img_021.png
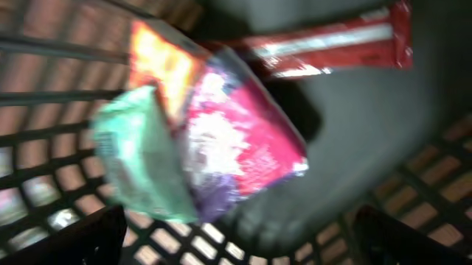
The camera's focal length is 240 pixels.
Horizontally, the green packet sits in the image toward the left.
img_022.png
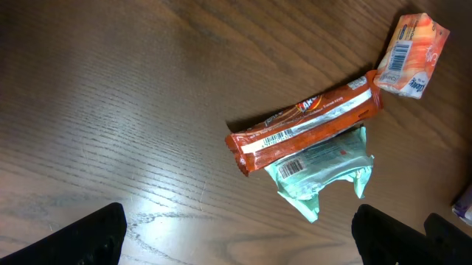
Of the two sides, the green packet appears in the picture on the right.
